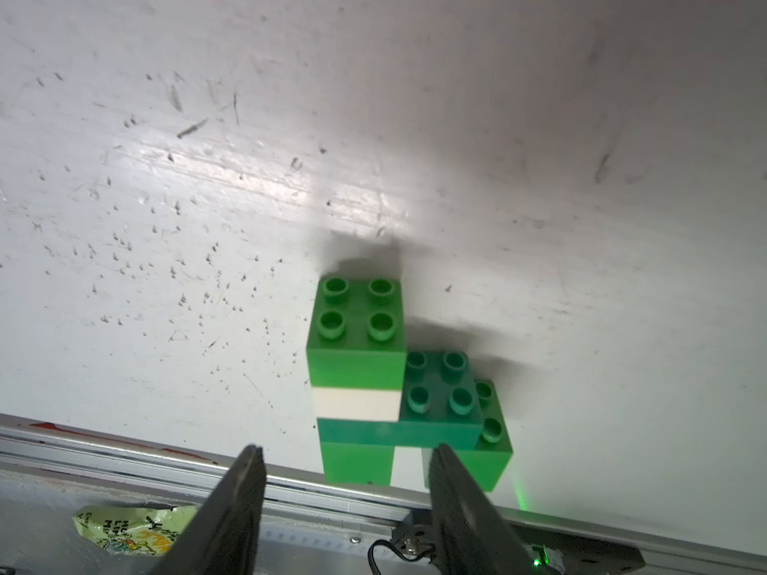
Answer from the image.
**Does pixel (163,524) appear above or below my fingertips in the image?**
below

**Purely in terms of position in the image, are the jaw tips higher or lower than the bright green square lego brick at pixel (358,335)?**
lower

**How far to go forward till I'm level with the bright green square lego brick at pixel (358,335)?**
roughly 2.7 cm

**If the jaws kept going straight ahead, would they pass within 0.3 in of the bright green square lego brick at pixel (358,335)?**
no

